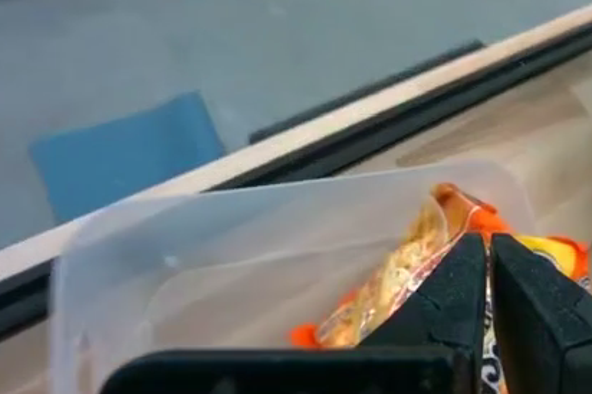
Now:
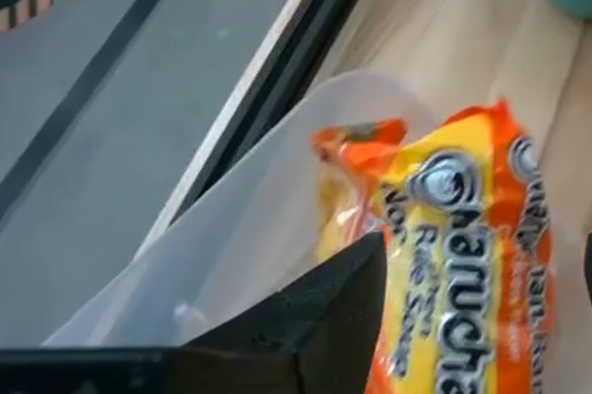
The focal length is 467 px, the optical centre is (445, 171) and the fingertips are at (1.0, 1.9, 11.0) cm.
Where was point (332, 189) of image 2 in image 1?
[430, 223]
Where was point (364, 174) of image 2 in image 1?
[471, 230]
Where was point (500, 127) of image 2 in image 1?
[580, 262]
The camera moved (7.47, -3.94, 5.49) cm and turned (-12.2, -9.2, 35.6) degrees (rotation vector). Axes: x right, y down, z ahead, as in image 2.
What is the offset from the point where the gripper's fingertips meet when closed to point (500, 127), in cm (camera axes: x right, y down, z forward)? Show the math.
Match in image 1: (580, 262)
Lens distortion: small
With the camera's turn undone = (580, 262) rotated by (12.2, 9.2, -35.6) degrees = (661, 45)
Shift in x = 661 - 500 = 161 px
Pixels from centre = 661 - 445 = 216 px
Depth = (focal length · move right - pixels from centre · move ahead) / shift = (467 · 7.47 - 216 · 5.49) / 161 = (3488.49 - 1185.84) / 161 = 2302.65 / 161 = 14.3 cm
Right of the camera = (x - centre x) · depth / focal length = (500 - 445) · 14.3 / 467 = 1.7 cm
Down from the camera = (y - centre y) · depth / focal length = (127 - 171) · 14.3 / 467 = -1.3 cm
Offset = (right, down, depth) - fingertips = (1.7, -1.3, 14.3) - (1.0, 1.9, 11.0) = (0.7, -3.2, 3.3) cm
If I closed now, would that point be between the fingertips? no
